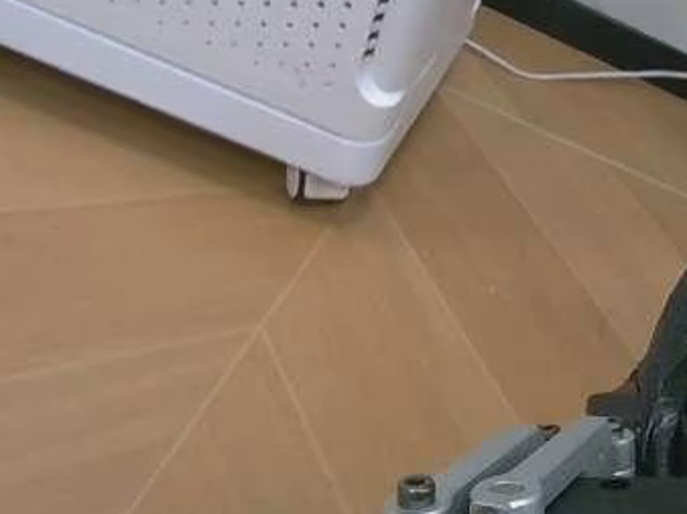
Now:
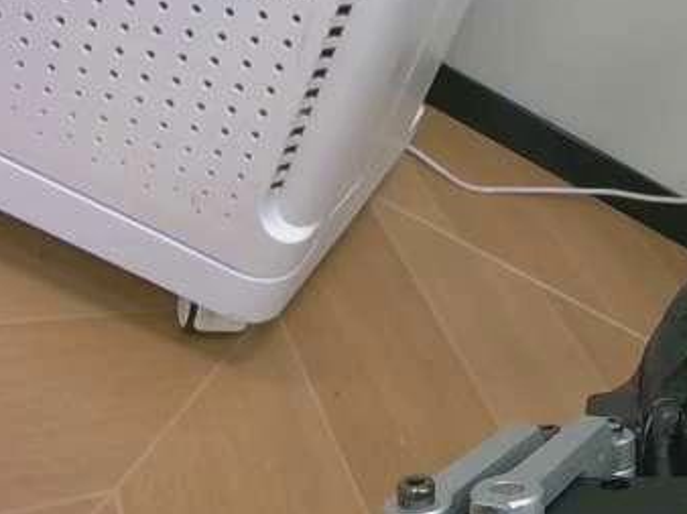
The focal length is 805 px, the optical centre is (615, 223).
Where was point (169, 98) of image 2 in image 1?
out of view
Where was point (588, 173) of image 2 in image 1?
[635, 58]
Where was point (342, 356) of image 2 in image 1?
[432, 221]
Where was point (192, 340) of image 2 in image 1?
[301, 209]
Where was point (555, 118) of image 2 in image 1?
[601, 6]
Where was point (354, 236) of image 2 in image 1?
[427, 120]
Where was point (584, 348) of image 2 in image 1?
[647, 212]
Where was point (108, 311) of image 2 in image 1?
[227, 187]
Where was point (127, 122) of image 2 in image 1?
[234, 3]
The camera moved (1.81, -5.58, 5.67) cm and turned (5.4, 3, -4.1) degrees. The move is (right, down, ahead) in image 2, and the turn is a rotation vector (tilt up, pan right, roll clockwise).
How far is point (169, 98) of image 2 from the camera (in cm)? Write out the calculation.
In image 1: out of view, so can't triangulate
Depth by eye ≈ 46.5 cm
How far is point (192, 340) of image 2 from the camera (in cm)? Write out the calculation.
In image 1: (301, 209)
Lens distortion: small
Without the rotation = (301, 209) rotated by (-5.4, -3, 4.1) degrees = (250, 261)
Shift in y = 261 - 340 = -79 px
Pixels from centre = 261 - 223 = 38 px
Depth = (focal length × move down - pixels from centre × move ahead) / shift = (805 × (-5.58) - 38 × 5.67) / (-79) = (-4491.9 - 215.46) / (-79) = -4707.36 / (-79) = 59.6 cm
